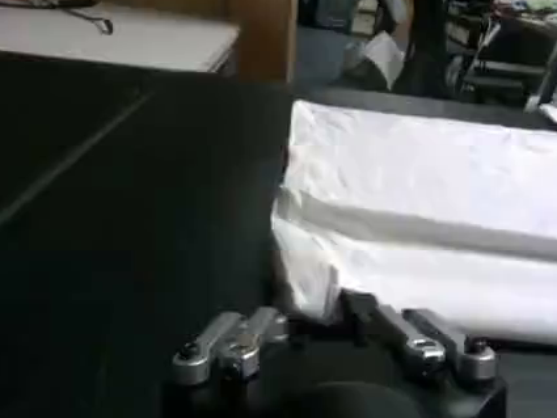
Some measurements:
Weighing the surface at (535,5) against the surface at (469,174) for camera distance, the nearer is the surface at (469,174).
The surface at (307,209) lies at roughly 11.5 inches from the camera.
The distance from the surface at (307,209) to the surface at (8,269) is 7.1 inches.
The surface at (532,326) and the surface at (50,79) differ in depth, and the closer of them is the surface at (532,326).
